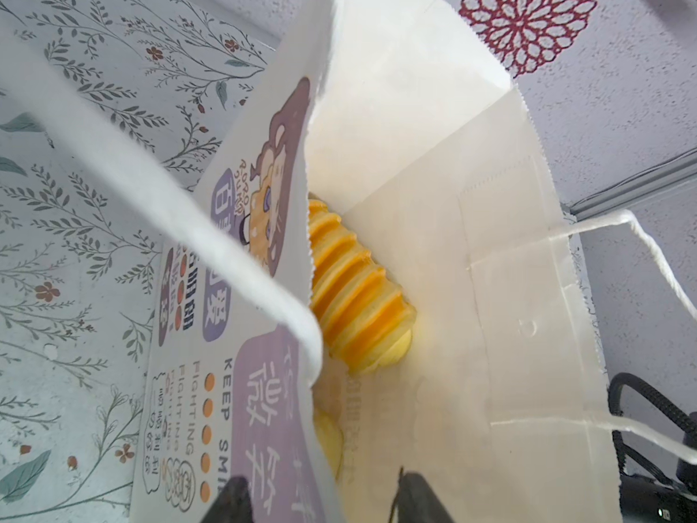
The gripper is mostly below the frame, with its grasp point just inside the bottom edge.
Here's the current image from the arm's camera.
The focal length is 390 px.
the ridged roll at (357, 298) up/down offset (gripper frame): 2.9 cm down
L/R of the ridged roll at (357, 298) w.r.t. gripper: Right
